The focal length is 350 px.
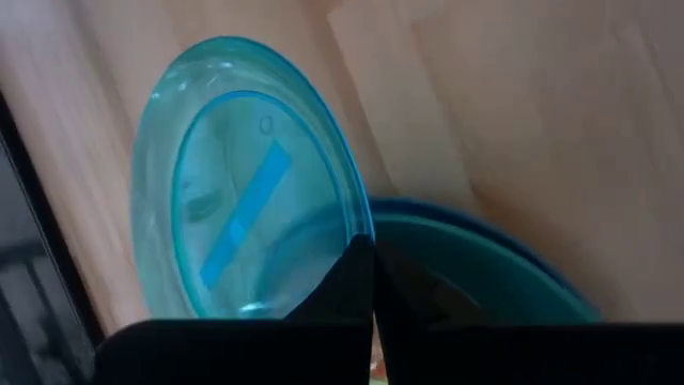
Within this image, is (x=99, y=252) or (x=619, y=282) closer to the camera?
(x=619, y=282)

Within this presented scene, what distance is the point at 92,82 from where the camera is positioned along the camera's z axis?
1.277ft

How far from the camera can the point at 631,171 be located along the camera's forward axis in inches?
6.77

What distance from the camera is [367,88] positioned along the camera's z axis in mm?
232

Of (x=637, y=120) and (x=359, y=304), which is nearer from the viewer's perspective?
(x=359, y=304)

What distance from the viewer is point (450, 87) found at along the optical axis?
20.6 cm

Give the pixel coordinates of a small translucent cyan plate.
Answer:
(246, 183)

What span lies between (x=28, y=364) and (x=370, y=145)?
0.683 metres

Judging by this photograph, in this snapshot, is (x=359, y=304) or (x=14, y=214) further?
(x=14, y=214)

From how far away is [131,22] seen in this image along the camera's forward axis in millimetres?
335

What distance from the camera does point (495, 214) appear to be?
0.682 ft

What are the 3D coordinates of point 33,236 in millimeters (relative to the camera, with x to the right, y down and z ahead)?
(-460, 62, 506)

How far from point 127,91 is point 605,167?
1.369ft

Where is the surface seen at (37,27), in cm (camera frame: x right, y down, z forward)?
(-37.8, -20.7, 42.3)

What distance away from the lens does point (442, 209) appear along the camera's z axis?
0.204 meters

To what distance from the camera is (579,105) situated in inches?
6.96

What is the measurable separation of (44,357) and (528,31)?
29.74 inches
